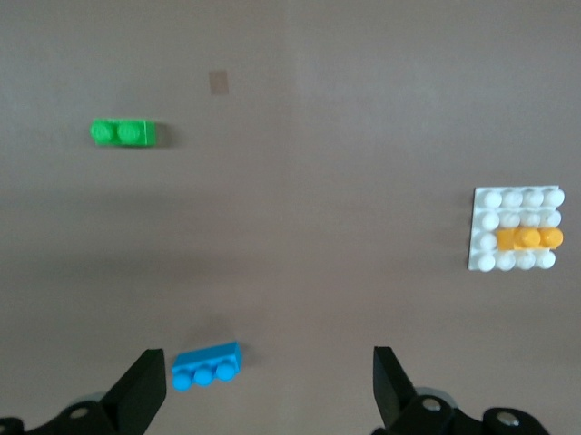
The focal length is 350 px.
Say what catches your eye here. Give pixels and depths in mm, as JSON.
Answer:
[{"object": "yellow block", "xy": [530, 238], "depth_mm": 469}, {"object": "green brick", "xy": [124, 133], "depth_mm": 417}, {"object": "blue three-stud brick", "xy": [206, 365], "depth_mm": 509}]

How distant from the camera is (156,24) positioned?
1.445 ft

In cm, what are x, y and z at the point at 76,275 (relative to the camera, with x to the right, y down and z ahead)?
(-31.3, 7.8, 50.4)

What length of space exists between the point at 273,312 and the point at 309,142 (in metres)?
0.259

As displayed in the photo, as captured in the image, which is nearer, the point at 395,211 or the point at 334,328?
the point at 395,211

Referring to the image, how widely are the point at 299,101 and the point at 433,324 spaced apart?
40.3 centimetres

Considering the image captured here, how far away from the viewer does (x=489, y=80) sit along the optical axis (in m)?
0.484

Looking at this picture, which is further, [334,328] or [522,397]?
[522,397]

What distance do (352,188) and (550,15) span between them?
350 mm

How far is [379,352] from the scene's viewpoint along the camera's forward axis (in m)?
0.148

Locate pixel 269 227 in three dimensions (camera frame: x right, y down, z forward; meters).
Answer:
(-0.035, 0.009, 0.509)

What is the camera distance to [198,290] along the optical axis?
522 millimetres

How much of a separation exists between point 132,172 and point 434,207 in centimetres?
43.4

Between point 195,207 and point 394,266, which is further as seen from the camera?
point 394,266

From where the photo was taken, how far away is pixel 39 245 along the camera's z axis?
19.33 inches

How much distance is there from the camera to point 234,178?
490mm

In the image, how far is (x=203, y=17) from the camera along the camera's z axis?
17.40 inches

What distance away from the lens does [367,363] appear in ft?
1.867
